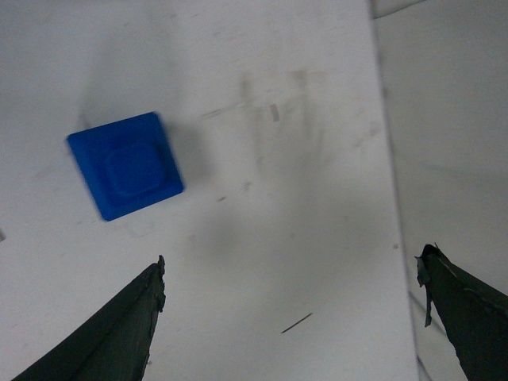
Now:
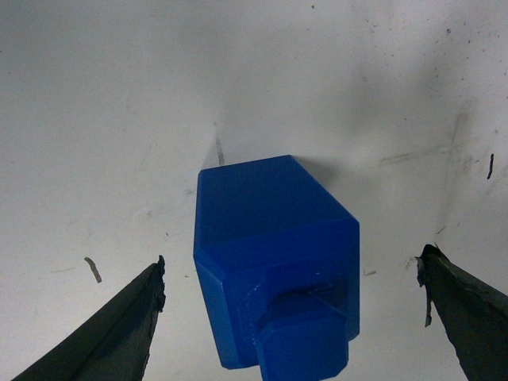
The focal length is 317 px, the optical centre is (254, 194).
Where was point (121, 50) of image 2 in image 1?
out of view
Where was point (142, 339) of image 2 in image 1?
on the gripper
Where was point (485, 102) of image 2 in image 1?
[254, 73]
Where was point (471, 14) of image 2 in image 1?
[226, 24]
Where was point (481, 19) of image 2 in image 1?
[233, 27]
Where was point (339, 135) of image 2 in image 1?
[167, 102]
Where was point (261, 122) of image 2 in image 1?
[110, 99]
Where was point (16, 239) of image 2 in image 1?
out of view
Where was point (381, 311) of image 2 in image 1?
[240, 228]
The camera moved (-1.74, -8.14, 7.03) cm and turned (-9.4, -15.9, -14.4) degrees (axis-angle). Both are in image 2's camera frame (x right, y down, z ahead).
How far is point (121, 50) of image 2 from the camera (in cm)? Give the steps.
Match in image 1: out of view, so can't triangulate
Estimated depth ≈ 12.3 cm
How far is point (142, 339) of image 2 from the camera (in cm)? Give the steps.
Match in image 1: it moves with the camera, so can't triangulate
Estimated depth ≈ 8.5 cm
